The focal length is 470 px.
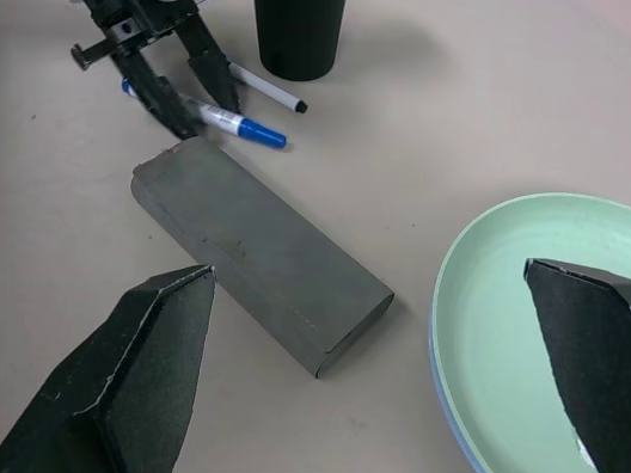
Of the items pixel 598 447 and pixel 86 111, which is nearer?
pixel 598 447

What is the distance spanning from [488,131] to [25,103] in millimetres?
311

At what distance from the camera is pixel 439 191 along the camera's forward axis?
0.290 meters

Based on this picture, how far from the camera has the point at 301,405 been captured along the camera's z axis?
8.15 inches

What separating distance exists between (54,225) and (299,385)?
15.7 cm

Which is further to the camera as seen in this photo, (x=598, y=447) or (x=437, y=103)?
(x=437, y=103)

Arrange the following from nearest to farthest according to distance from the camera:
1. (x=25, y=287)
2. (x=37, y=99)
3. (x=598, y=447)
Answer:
(x=598, y=447) < (x=25, y=287) < (x=37, y=99)

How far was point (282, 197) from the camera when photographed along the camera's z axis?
0.909 ft

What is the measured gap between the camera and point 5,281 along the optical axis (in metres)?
0.230

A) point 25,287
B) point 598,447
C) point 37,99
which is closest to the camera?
point 598,447

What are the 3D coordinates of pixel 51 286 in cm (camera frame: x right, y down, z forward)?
(-13.0, 2.5, 23.0)

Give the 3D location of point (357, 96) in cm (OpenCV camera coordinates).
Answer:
(3.1, -10.1, 33.4)

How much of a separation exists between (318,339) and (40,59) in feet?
0.936

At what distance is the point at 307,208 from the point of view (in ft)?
0.897

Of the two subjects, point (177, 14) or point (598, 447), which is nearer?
point (598, 447)

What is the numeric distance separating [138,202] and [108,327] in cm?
20.4

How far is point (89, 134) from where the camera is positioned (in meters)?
0.289

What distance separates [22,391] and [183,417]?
16.0 centimetres

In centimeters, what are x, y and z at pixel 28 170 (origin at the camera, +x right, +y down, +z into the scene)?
(-16.8, -3.9, 27.0)

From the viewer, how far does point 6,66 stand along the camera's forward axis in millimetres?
318

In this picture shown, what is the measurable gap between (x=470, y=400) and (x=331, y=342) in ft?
0.231

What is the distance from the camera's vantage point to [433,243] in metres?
0.268

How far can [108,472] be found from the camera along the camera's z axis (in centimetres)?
6.3
